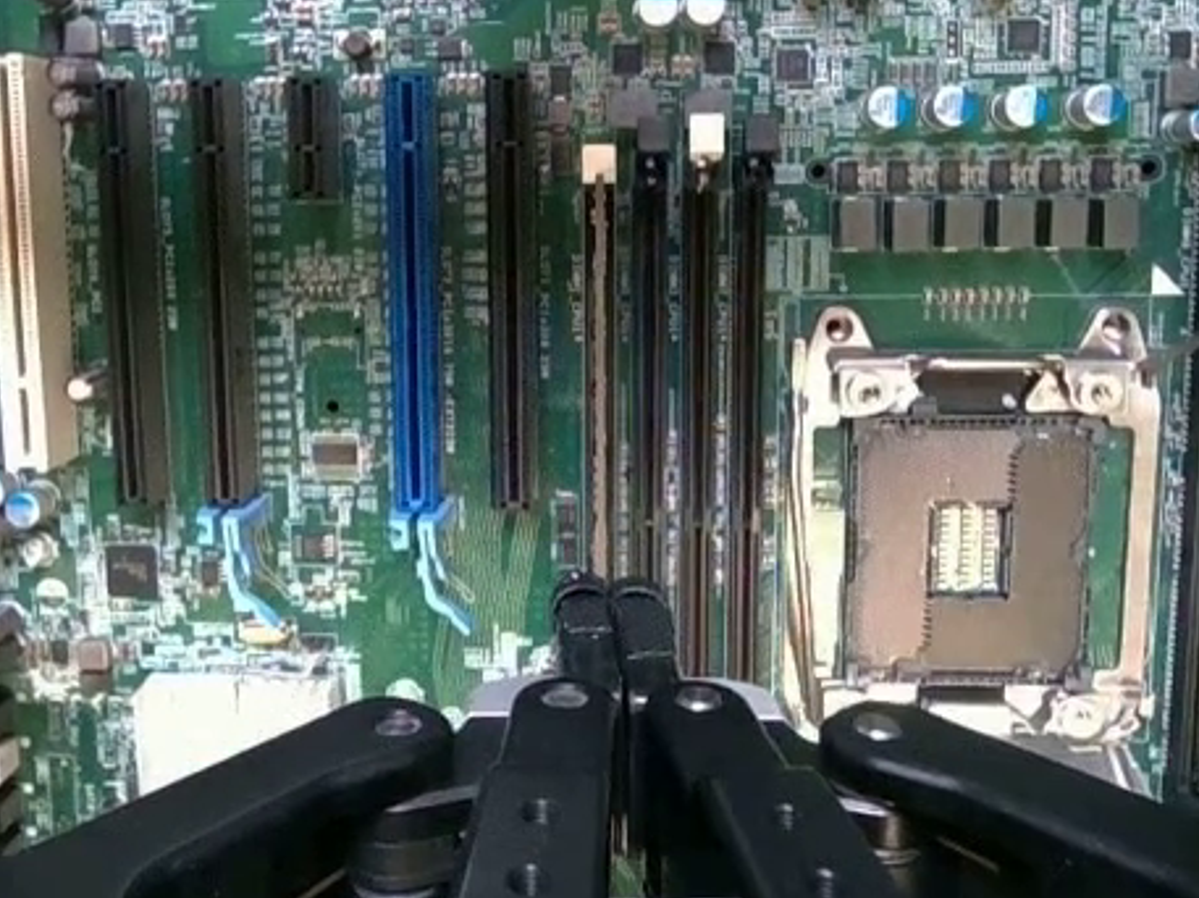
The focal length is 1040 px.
### From the camera's view, to reach the empty processor socket, which way must the motherboard near column 342, row 363 travel horizontally?
Right

### Is the empty processor socket narrow enough to fit in the gripper, which opens to 4 inches? Reply YES or NO.
YES

### Ignoring horizontal offset, is the empty processor socket down or up from the motherboard near column 342, row 363 in the frame?
Down

